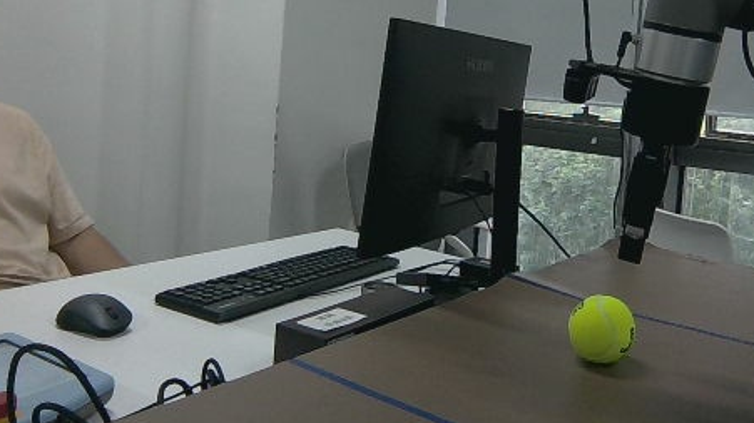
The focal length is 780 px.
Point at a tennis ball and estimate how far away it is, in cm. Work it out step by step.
Position in the image: (602, 320)
Edge pixels: (601, 295), (601, 363)
Size in pixels = 363 - 295 = 68 px
Real size ≈ 6.8 cm
Depth = focal length · real size / size in pixels = 780 · 6.8 / 68 = 78.0 cm
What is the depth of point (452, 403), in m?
0.671
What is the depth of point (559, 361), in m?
0.786
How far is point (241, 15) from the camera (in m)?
2.275
